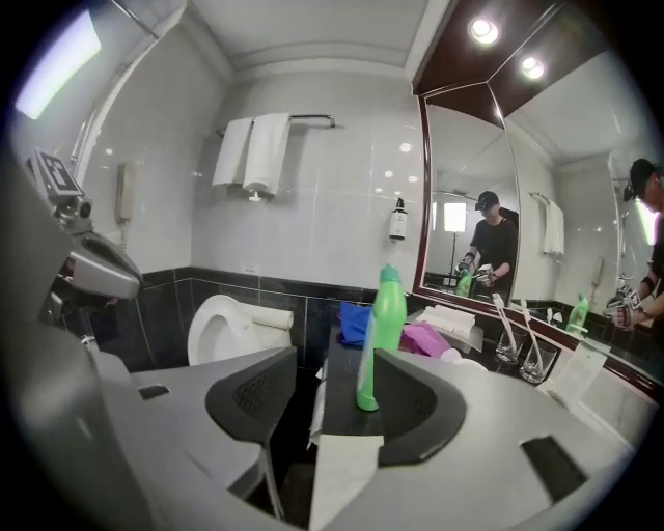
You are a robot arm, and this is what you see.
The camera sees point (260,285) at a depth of 0.69 m.
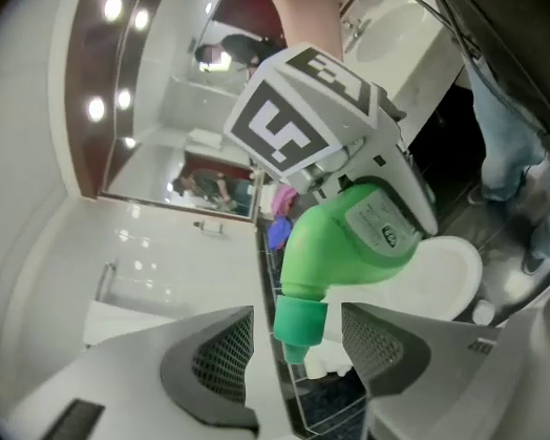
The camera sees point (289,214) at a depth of 0.86 m.
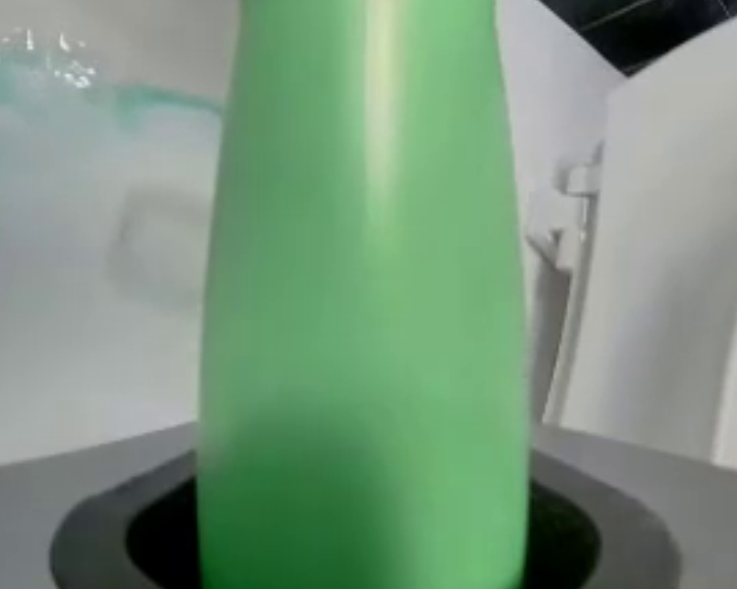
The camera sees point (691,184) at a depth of 0.13 m.
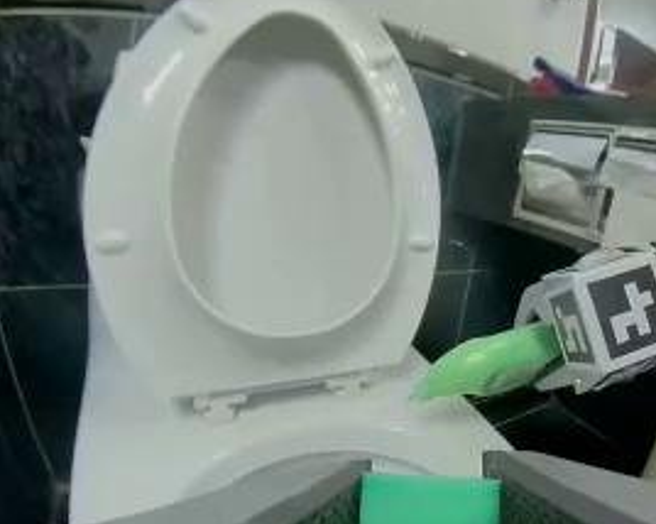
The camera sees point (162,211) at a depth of 0.31 m.
